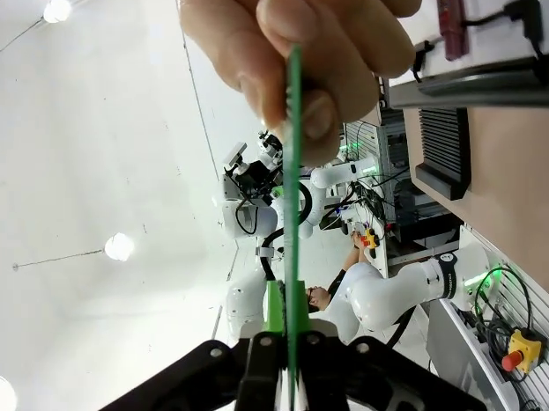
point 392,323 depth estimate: 70 centimetres
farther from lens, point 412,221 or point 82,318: Point 82,318
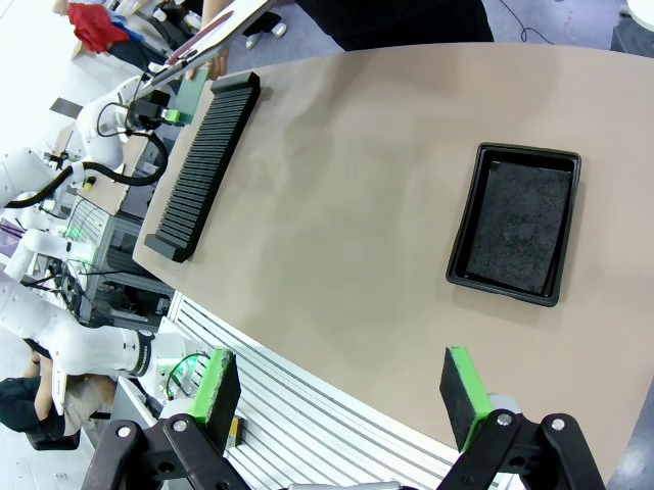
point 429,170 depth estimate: 51 centimetres
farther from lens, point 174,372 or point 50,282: Point 50,282
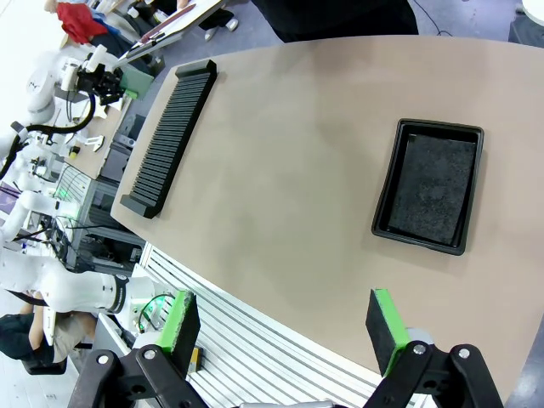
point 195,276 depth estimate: 89 centimetres
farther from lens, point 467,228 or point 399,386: Point 467,228
